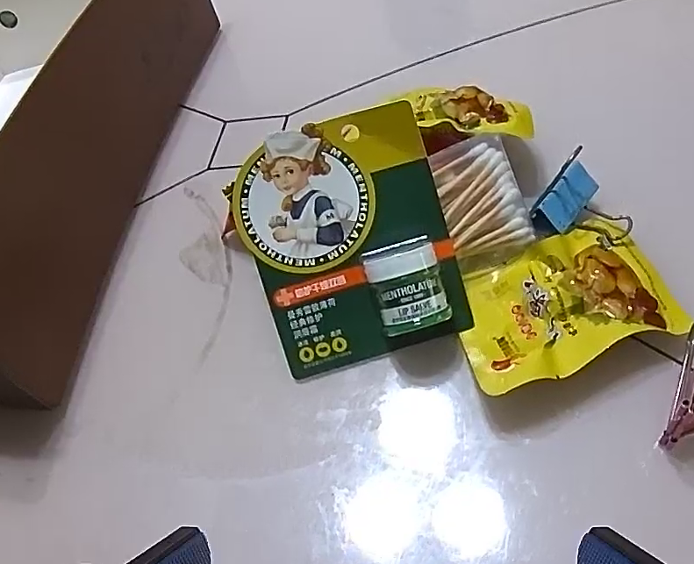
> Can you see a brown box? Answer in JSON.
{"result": true}
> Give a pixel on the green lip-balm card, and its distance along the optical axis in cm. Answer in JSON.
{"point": [337, 228], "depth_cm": 30.5}
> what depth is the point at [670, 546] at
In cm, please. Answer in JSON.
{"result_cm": 23.3}
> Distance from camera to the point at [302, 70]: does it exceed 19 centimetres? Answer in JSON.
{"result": true}
